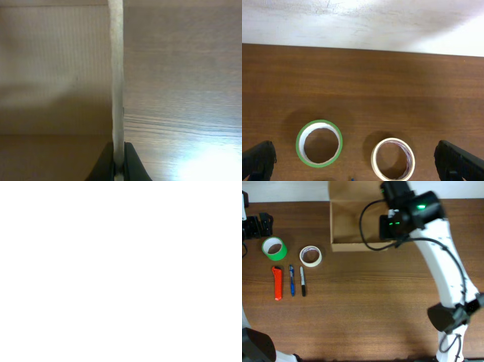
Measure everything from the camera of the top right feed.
The depth of pixel column 251, row 111 is 36.5 cm.
From where the picture was taken, the white wall at column 356, row 20 is about 39.4 cm away.
In this image, the depth of pixel column 288, row 86 is roughly 40.6 cm.
The depth of pixel column 388, row 117 is 40.9 cm.
Out of pixel column 277, row 9 and pixel column 289, row 58, the one further from the camera is pixel column 289, row 58.
